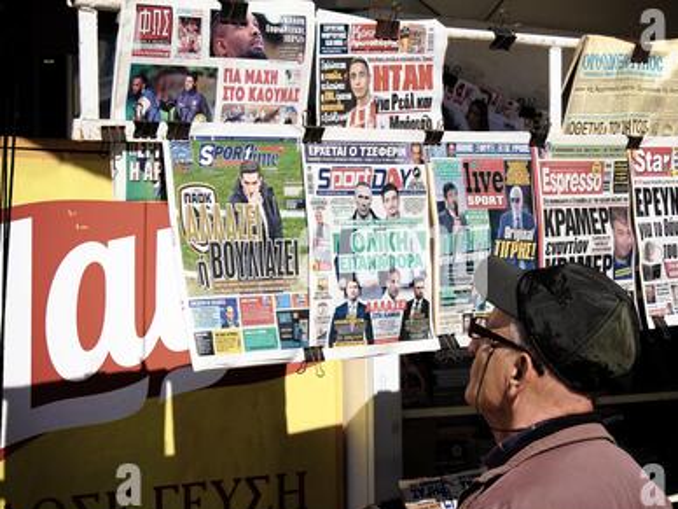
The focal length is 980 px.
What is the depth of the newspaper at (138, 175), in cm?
269.5
